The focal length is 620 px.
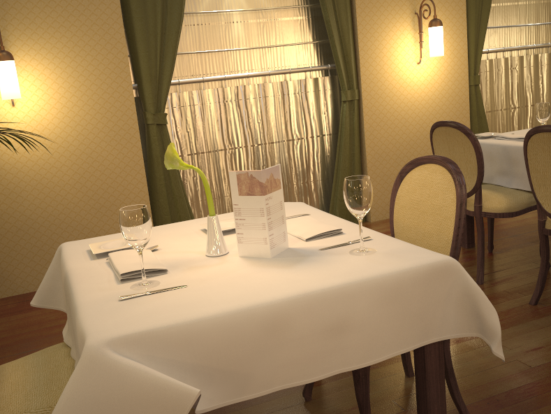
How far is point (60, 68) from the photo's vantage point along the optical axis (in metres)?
4.20

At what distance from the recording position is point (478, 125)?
221 inches

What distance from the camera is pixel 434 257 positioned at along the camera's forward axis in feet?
5.74

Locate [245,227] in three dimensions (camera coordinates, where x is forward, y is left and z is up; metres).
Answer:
(1.92, 0.09, -0.06)

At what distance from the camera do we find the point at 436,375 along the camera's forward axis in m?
1.84

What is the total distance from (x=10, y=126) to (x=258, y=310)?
3.23m

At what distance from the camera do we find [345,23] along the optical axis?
4.96 meters

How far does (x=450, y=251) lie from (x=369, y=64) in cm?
320

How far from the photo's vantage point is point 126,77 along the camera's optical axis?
438 cm

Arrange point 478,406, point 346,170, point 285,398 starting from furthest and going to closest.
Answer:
point 346,170
point 285,398
point 478,406

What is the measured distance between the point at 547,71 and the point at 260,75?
9.83ft

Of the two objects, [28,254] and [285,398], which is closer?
[285,398]

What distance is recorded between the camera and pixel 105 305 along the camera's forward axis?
163 cm

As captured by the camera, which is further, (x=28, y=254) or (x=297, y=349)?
(x=28, y=254)

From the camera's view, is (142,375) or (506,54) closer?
(142,375)

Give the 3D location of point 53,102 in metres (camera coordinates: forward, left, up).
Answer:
(4.22, 1.50, 0.71)

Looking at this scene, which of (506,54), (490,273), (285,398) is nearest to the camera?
(285,398)

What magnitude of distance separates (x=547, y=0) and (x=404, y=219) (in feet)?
15.1

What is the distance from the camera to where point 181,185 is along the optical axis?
467cm

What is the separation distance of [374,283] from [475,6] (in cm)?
448

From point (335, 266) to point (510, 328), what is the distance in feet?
5.30

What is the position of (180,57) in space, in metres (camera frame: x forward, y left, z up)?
(4.72, 0.72, 1.13)

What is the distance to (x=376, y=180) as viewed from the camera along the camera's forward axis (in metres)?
5.27
